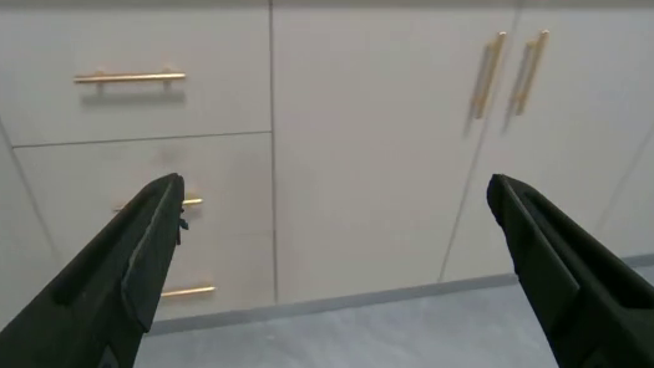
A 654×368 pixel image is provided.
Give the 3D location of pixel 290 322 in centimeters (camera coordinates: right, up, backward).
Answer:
(-9.1, -34.2, -99.1)

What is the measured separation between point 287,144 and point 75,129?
1.145 ft

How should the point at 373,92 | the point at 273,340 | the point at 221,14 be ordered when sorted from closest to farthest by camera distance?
the point at 221,14
the point at 373,92
the point at 273,340

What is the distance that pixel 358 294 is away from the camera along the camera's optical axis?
42.33 inches

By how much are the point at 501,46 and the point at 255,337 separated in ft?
2.635

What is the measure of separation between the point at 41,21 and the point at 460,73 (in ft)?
2.184

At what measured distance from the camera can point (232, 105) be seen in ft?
2.232

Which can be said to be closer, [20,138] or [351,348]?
[20,138]

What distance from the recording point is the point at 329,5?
631mm

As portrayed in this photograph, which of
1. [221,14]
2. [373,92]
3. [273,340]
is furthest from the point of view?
[273,340]

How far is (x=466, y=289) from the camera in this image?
1.138 m

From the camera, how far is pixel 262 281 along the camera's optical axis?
94.5 cm

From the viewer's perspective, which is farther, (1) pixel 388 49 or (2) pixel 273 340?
(2) pixel 273 340

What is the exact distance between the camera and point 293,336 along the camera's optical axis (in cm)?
96.4

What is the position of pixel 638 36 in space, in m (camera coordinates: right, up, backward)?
(0.592, 0.281, -0.804)

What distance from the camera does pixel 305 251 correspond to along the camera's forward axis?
928 millimetres

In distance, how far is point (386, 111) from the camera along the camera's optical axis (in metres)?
0.773

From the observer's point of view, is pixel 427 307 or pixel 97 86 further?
pixel 427 307

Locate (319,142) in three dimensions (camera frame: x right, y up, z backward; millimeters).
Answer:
(-16, 79, -772)

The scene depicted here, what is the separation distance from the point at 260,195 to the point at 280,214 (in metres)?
0.067

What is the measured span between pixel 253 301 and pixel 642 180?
3.462ft

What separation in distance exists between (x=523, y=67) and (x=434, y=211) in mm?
360

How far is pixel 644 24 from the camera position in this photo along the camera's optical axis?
0.792 m
